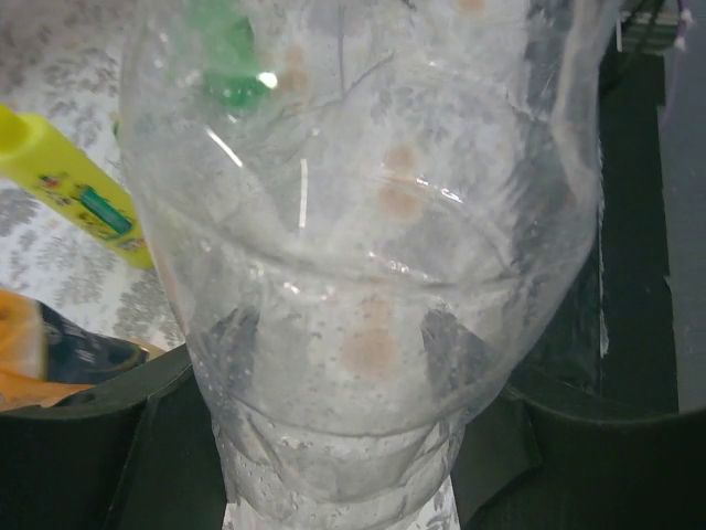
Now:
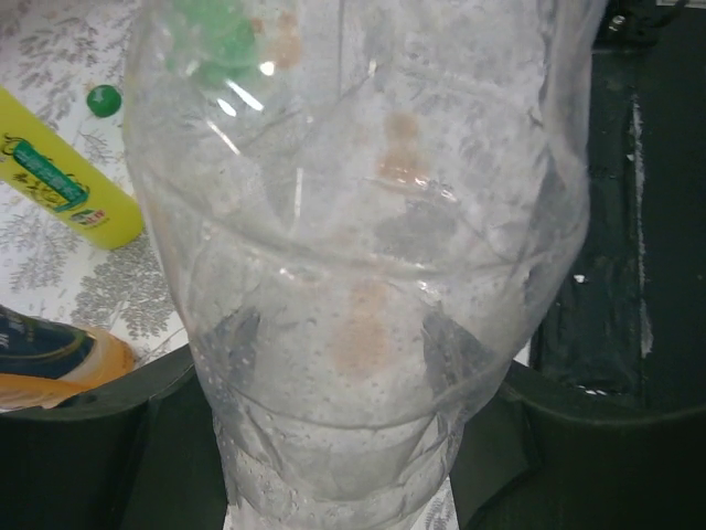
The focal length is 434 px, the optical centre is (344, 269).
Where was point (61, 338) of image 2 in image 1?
[124, 352]
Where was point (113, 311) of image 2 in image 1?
[151, 324]
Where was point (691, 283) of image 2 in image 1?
[640, 295]
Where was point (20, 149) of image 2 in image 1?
[86, 194]
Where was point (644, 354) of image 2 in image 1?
[602, 355]
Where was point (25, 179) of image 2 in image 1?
[85, 217]
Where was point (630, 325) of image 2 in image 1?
[591, 330]
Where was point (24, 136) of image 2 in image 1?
[89, 183]
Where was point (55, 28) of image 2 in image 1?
[76, 58]
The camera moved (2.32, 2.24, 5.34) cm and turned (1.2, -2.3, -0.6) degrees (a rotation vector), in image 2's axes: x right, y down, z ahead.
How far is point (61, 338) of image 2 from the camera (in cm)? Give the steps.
Same point in image 1: (124, 352)
Lens distortion: small
Corrected for the turn = (124, 352) rotated by (-1.2, 2.3, 0.6) degrees = (144, 358)
Disparity in x = 144 - 61 = 83 px
Pixels from centre = 144 - 344 = -200 px
Depth = (focal length × move right - pixels from centre × move ahead) / disparity = (434 × 2.32 - (-200) × 5.34) / 83 = (1006.88 - (-1068)) / 83 = 2074.88 / 83 = 25.0 cm
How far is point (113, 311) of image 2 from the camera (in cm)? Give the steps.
Same point in image 1: (151, 324)
Lens distortion: small
Corrected for the turn = (151, 324) rotated by (-1.2, 2.3, 0.6) degrees = (170, 330)
Disparity in x = 170 - 113 = 57 px
Pixels from centre = 170 - 344 = -174 px
Depth = (focal length × move right - pixels from centre × move ahead) / disparity = (434 × 2.32 - (-174) × 5.34) / 57 = (1006.88 - (-929.16)) / 57 = 1936.04 / 57 = 34.0 cm
